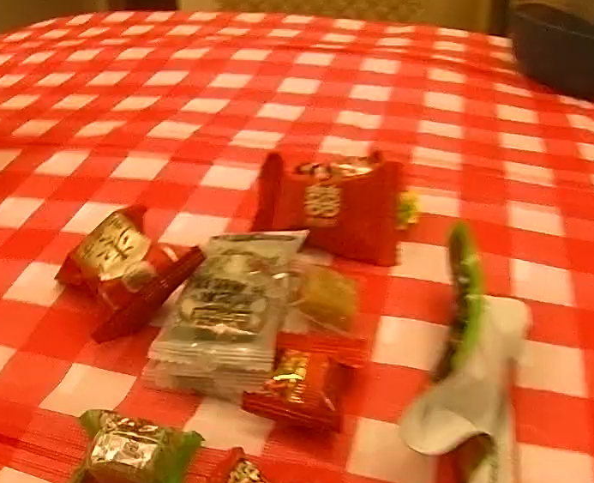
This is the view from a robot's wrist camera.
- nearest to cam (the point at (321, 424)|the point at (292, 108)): The point at (321, 424).
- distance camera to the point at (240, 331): 22.1 cm.
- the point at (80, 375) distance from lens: 23.0 cm.
